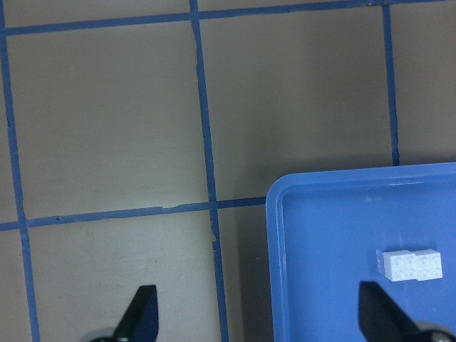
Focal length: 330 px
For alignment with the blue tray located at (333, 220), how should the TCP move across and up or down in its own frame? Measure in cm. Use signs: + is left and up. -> [-11.8, -3.4]
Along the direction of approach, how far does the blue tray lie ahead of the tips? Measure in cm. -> 26.2
